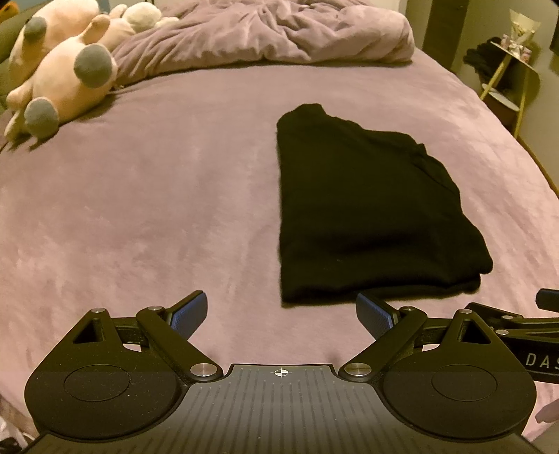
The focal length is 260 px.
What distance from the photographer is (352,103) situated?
1.495ft

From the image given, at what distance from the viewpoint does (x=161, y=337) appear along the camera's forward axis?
0.07 metres

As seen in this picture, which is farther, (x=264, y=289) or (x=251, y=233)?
(x=251, y=233)

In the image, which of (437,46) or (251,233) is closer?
(251,233)

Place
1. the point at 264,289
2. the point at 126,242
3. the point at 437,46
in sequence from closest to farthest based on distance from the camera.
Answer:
the point at 264,289
the point at 126,242
the point at 437,46

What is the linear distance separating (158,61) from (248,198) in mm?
588

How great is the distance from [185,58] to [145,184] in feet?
1.55

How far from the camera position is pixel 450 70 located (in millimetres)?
2291

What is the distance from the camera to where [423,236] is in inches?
9.23

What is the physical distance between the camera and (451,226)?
0.776 ft

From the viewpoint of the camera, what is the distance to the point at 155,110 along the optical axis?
0.46 m

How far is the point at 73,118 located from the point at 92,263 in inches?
19.61

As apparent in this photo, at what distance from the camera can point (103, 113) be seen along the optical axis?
477mm

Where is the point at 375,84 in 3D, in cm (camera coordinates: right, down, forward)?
(23.3, -34.8, 52.8)

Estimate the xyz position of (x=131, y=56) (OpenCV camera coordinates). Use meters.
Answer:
(-0.418, -0.490, 0.533)

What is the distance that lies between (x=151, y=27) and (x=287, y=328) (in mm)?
960

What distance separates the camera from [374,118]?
42.4cm

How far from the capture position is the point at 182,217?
0.29 m

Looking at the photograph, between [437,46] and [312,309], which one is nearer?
[312,309]

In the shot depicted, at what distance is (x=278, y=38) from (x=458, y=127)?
493 millimetres

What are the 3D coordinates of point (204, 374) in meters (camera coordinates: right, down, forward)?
(-0.020, 0.040, 0.062)

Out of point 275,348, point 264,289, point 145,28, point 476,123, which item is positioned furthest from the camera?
point 145,28

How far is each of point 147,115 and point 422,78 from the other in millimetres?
753
